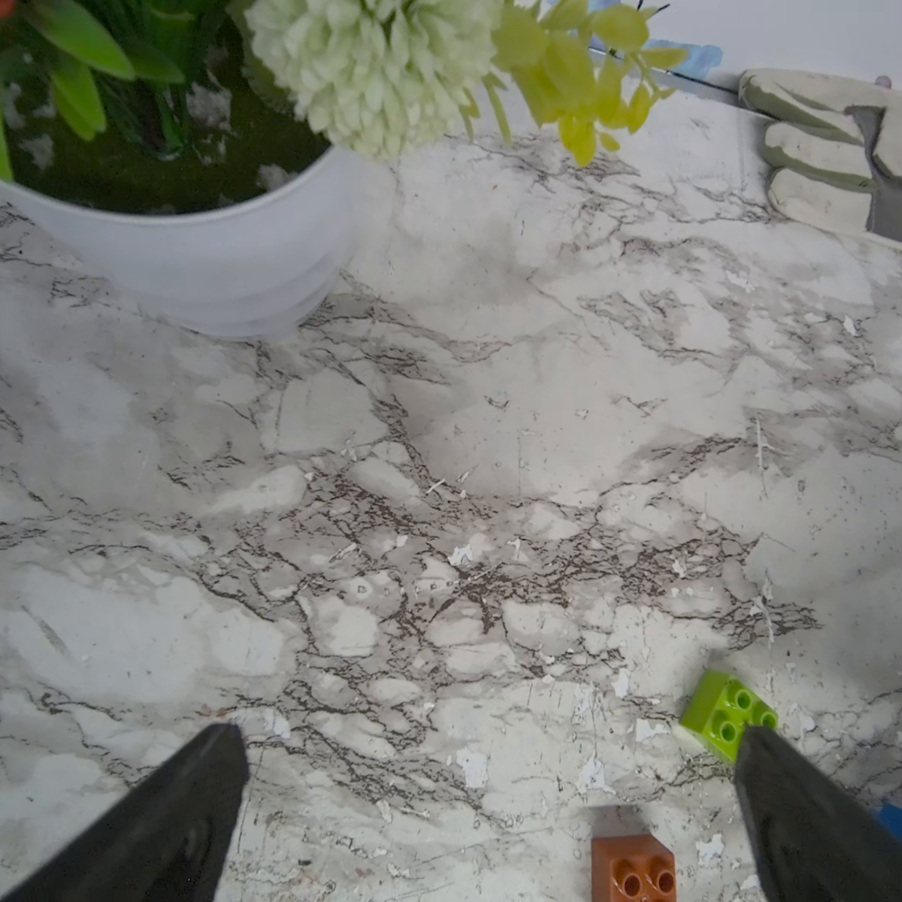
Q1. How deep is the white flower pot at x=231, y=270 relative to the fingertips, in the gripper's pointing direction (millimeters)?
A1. approx. 109 mm

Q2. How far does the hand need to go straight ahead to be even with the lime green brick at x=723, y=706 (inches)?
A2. approx. 4.1 in

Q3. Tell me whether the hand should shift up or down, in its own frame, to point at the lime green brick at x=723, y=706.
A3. down

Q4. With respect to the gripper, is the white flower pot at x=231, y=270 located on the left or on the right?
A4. left

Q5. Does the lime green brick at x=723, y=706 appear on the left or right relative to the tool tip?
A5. right

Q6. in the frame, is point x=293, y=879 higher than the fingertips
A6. no

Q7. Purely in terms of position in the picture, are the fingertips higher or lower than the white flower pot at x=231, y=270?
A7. lower

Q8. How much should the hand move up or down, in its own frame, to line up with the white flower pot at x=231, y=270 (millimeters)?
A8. up: 65 mm

